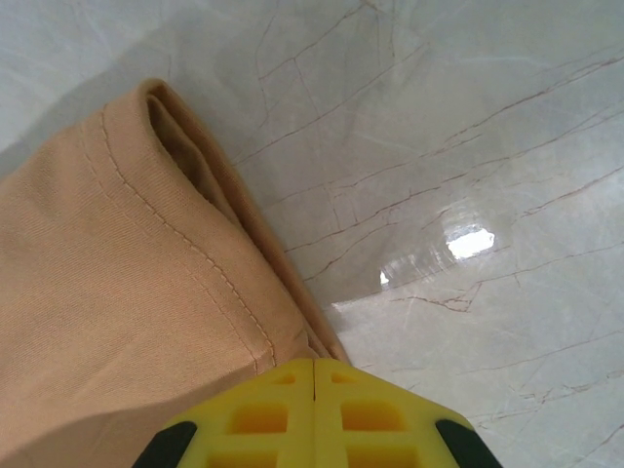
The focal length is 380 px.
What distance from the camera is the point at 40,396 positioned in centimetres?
12.6

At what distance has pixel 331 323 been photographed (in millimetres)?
110

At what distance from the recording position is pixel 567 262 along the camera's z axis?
0.327ft

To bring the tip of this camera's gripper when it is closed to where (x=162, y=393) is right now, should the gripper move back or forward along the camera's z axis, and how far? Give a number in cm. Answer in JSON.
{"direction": "forward", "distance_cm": 2.4}

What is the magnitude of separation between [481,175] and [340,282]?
44mm

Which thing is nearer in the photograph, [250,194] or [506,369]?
[250,194]

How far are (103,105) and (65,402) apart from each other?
0.10 meters

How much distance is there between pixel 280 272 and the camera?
0.328ft

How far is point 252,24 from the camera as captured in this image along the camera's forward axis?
0.08 meters

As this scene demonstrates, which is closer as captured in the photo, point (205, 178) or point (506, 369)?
point (205, 178)

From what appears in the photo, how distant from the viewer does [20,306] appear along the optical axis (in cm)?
10.7

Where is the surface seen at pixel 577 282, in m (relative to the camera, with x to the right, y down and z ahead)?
(0.073, 0.013, 0.102)

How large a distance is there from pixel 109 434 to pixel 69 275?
0.225ft

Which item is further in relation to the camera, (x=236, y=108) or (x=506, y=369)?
(x=506, y=369)

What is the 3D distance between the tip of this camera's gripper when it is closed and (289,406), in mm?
25

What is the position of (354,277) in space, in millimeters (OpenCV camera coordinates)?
(13, 11, 104)

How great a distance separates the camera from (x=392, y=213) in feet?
0.31

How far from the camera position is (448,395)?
0.398 feet

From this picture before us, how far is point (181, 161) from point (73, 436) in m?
0.12

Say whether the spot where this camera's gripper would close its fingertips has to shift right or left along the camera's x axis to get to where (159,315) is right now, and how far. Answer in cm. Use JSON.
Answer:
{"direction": "left", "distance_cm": 4.0}

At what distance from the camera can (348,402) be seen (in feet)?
0.23

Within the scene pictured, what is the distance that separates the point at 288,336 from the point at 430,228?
1.78 inches

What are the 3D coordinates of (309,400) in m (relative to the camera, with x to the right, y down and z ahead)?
(0.000, 0.030, 0.070)

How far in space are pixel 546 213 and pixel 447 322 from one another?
39 millimetres

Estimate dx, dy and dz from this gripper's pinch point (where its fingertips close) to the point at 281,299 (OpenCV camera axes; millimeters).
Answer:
(-8, -19, 3)
